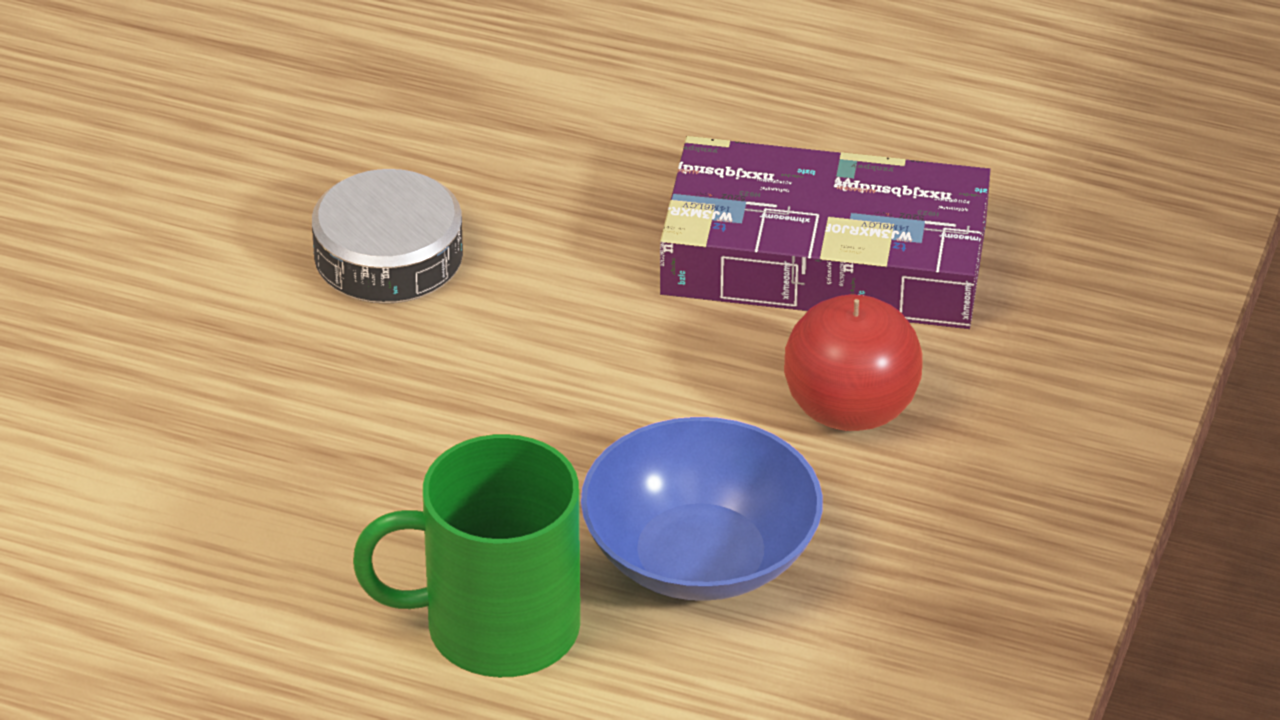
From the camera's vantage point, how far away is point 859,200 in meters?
2.200

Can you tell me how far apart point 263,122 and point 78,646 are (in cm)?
43.4

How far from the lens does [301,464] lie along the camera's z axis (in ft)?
6.885

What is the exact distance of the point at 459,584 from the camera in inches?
76.60

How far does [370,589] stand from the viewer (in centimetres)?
197.7

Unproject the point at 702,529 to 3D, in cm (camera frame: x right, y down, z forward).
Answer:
(3.3, 9.0, 205.7)

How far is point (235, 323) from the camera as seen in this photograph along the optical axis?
7.161 feet

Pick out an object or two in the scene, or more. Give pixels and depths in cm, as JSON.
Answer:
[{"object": "mug", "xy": [487, 580], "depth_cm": 193.6}, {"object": "box", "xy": [824, 229], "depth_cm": 218.1}]

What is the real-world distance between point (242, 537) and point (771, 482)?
0.923 ft

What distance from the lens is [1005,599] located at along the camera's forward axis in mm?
2026

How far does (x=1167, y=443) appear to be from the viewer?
83.21 inches

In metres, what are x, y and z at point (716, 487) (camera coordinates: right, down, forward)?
(0.041, 0.068, 2.072)

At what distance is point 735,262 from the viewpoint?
217.6 centimetres

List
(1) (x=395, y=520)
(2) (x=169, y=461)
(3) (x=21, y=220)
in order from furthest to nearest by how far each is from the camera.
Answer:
(3) (x=21, y=220), (2) (x=169, y=461), (1) (x=395, y=520)

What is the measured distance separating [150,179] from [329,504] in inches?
11.68

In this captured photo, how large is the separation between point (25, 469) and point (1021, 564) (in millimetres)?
536

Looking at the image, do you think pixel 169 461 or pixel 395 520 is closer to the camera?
pixel 395 520

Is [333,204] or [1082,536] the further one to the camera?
[333,204]
